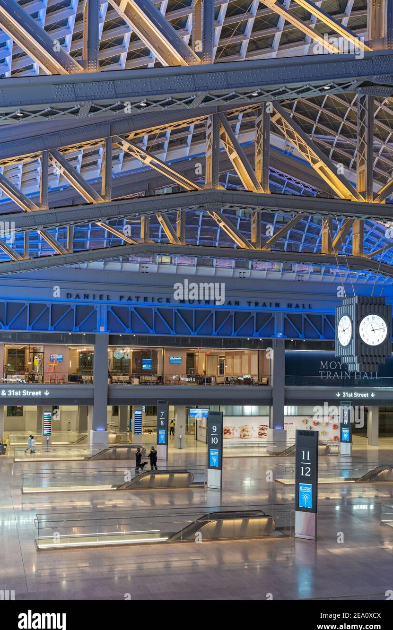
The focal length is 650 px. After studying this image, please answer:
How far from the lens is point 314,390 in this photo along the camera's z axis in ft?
164

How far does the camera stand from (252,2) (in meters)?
21.2

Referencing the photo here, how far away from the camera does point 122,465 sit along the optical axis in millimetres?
37936

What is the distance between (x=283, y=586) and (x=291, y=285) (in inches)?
1369

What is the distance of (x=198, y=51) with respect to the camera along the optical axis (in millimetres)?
10800

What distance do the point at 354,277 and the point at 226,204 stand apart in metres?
35.6

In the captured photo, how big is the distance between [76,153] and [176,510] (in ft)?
52.6

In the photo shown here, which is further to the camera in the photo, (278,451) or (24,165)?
(278,451)

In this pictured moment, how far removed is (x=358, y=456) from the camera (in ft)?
147

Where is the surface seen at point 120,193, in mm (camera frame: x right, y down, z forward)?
(-3682, -5915, 31447)

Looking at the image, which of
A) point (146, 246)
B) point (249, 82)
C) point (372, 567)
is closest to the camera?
point (249, 82)

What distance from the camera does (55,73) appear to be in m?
9.94

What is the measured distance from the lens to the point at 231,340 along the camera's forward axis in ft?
162

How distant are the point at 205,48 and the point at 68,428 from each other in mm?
47713

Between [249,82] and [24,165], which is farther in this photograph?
[24,165]

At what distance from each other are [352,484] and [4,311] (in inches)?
999

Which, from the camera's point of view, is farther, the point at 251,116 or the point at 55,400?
the point at 55,400

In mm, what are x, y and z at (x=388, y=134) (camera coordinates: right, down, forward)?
(9241, -8673, 30966)

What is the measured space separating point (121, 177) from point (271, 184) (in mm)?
13790

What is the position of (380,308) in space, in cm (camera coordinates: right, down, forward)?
(678, -23, 2372)

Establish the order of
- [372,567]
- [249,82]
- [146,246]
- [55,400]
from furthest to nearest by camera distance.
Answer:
[55,400]
[146,246]
[372,567]
[249,82]

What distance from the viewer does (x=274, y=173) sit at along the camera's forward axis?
40.5 metres

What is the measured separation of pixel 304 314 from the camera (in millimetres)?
50182
